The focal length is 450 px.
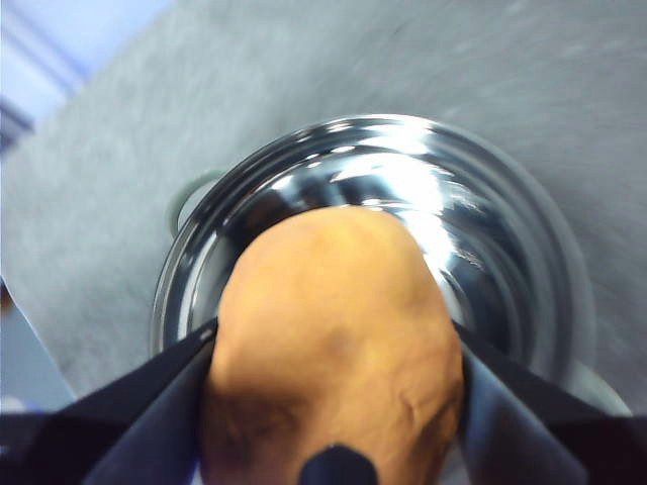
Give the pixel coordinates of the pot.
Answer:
(485,232)

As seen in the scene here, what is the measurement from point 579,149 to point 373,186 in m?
0.199

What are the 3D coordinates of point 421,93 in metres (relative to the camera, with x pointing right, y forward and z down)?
(0.090, 0.461, -0.149)

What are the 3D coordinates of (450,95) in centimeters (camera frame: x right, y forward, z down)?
(11.7, 44.9, -14.3)

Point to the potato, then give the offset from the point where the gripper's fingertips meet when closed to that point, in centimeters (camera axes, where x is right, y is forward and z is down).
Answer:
(334,345), offset (0.1, -4.6, -0.6)

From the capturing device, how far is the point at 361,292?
9.2 centimetres

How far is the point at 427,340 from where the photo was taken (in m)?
0.095

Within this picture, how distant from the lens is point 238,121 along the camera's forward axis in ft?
1.706

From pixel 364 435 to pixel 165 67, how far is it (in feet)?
2.044

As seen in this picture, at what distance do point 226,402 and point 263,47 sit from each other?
1.775 ft

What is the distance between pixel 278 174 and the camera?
1.050ft

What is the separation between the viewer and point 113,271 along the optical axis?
0.480 metres

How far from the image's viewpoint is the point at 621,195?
0.362 meters

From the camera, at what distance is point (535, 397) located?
8.8cm

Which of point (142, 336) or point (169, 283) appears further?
point (142, 336)

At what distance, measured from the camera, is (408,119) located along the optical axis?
275mm

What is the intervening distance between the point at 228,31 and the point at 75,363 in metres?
0.432

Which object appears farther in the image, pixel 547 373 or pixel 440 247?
pixel 440 247

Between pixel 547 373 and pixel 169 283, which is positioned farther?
pixel 169 283
